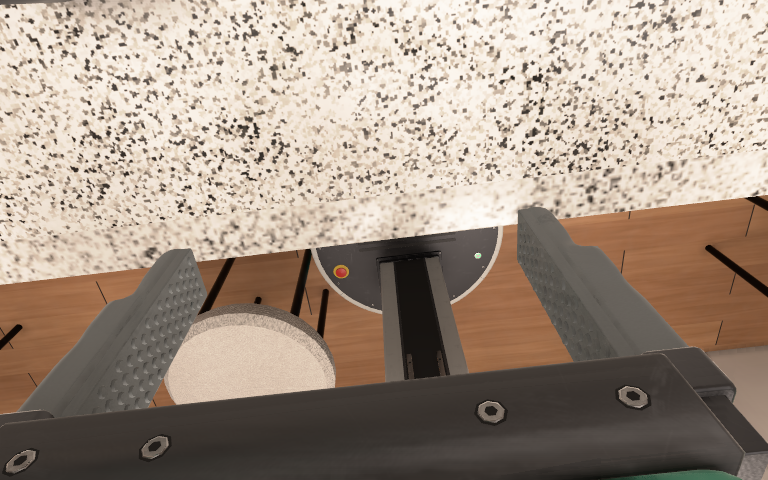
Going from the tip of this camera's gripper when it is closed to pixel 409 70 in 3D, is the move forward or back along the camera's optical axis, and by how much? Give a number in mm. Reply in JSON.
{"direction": "forward", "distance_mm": 313}

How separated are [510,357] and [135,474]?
2046 mm

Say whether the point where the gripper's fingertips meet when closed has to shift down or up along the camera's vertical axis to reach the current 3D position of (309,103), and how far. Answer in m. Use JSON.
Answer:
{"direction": "up", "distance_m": 0.146}

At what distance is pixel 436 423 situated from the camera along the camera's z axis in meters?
0.069

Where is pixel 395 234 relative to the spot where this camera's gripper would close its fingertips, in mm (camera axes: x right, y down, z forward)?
(23, -11, 400)

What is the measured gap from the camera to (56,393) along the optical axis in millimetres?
102

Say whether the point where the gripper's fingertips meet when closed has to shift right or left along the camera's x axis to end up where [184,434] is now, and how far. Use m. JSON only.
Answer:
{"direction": "left", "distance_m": 0.021}

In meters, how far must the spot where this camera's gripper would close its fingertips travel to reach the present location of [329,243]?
0.407

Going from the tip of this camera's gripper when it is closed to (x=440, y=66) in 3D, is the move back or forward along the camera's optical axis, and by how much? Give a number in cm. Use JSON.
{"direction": "forward", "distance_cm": 31.2}

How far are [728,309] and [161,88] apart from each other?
2189 millimetres

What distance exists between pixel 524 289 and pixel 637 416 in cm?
183.3

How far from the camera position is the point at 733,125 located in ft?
1.689

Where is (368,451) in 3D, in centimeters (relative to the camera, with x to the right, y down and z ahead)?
(-0.2, 3.0, 6.6)

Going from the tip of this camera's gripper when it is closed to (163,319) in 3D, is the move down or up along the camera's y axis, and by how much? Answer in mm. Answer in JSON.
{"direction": "down", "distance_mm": 18}

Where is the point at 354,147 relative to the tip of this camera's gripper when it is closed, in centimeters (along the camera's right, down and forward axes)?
(-2.3, -10.5, 34.8)

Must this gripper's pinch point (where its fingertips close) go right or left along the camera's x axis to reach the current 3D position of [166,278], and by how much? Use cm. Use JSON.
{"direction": "left", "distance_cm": 5.7}

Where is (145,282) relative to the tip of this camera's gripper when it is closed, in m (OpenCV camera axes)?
(-0.063, 0.008, -0.022)

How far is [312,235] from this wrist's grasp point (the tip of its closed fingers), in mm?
404

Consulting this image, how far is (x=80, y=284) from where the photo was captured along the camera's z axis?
174.6cm

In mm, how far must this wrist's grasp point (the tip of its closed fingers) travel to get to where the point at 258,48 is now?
373
